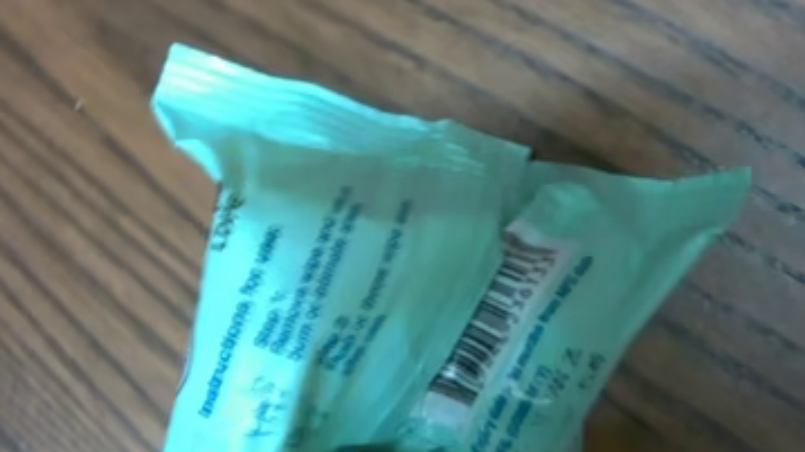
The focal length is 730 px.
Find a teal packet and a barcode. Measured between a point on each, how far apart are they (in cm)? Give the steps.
Teal packet: at (439, 277), depth ≈ 9.6 cm
Barcode: at (529, 261), depth ≈ 9.9 cm
Offset across the image ≈ 1.2 cm
Depth offset = 9.9 - 9.6 = 0.3 cm
Distance = √(offset across the image² + depth offset²) = √(1.2² + 0.3²) = 1.2 cm
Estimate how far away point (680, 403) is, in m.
0.11
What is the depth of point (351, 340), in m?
0.09
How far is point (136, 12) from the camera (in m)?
0.13
